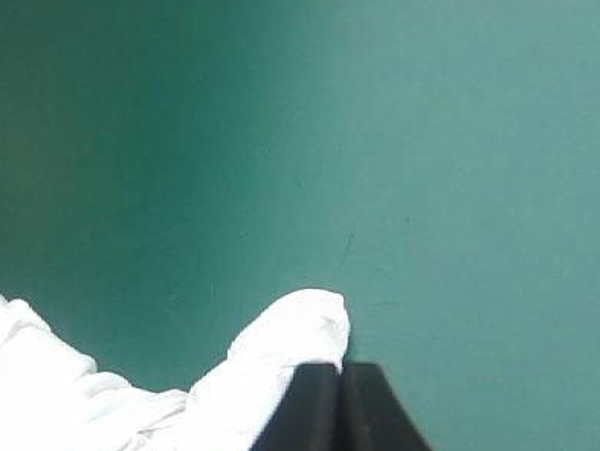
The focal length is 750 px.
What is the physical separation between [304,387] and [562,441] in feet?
1.10

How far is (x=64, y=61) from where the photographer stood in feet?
1.78

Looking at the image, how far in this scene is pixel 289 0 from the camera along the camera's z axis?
539 millimetres

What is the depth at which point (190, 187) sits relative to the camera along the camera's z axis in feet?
1.61

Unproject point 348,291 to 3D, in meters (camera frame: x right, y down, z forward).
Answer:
(0.029, 0.039, 0.450)

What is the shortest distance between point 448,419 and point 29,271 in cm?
27.0

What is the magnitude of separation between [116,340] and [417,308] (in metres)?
0.18

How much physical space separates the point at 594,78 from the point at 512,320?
0.567 ft

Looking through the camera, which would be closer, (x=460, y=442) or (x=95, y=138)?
(x=460, y=442)

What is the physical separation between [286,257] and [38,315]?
0.505ft

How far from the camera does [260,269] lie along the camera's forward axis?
462mm

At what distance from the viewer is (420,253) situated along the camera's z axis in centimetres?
45.3

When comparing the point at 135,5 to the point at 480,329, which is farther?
the point at 135,5

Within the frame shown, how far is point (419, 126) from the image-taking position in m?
0.49

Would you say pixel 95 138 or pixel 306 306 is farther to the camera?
pixel 95 138

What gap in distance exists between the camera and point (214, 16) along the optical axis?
0.54m

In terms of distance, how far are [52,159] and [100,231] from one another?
0.07m

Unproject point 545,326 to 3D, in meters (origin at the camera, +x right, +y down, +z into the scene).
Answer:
(0.140, 0.057, 0.426)

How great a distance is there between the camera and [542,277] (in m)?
0.44

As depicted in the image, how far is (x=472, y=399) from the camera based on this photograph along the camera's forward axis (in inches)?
16.39

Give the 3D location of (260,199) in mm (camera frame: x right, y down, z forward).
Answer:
(-25, -17, 481)
